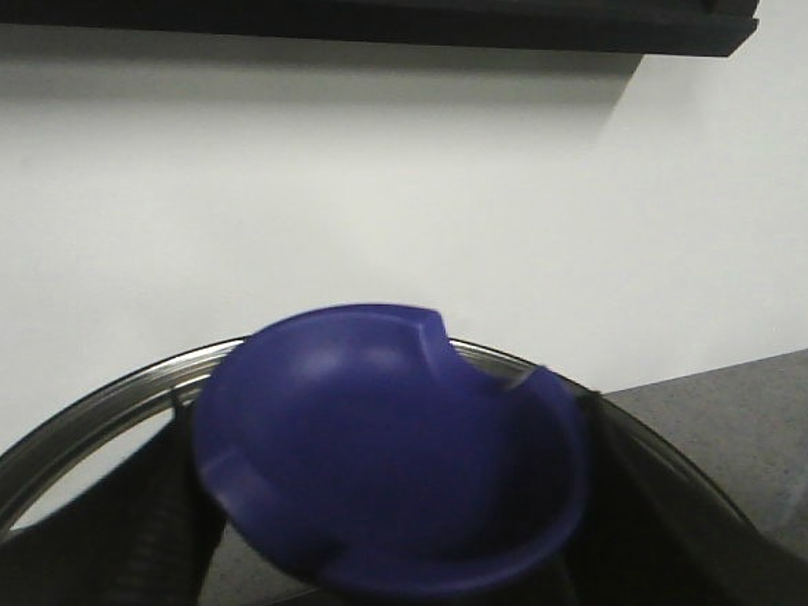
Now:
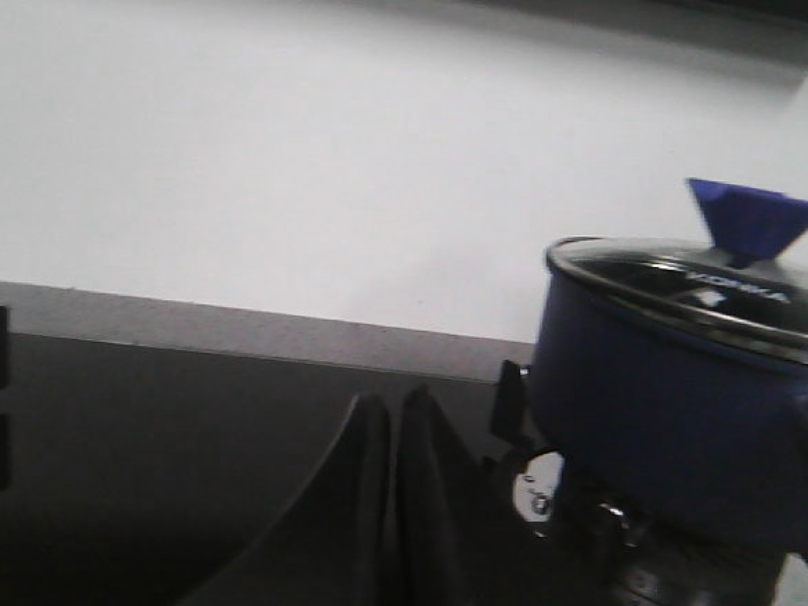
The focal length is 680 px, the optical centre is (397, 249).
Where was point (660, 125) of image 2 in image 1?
[470, 176]
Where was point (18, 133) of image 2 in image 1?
out of view
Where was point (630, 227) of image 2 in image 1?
[448, 298]
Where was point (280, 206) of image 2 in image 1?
out of view
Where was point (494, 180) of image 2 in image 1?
[269, 290]
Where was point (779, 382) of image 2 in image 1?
out of view
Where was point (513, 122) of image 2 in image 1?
[282, 214]
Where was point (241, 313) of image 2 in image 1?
out of view
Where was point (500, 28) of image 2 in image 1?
[235, 93]
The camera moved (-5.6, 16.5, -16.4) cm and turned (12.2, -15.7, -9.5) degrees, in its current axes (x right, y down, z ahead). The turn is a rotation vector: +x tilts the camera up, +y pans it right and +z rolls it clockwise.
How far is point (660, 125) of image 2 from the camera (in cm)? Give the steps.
In image 1: (470, 176)
Lens distortion: small
Corrected for the turn = (470, 176) rotated by (-12.2, 15.7, 9.5) degrees = (669, 352)
Parallax in y = 352 − 125 = 227 px
Pixels from centre = 352 − 249 = 103 px
Depth = (focal length × move down − pixels from centre × move ahead) ÷ parallax = (680 × 16.5 − 103 × (-16.4)) ÷ 227 = (11220 − (-1689.2)) ÷ 227 = 12909.2 ÷ 227 = 56.9 cm
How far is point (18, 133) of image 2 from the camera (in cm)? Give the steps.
In image 1: out of view, so can't triangulate
Depth ≈ 51.6 cm
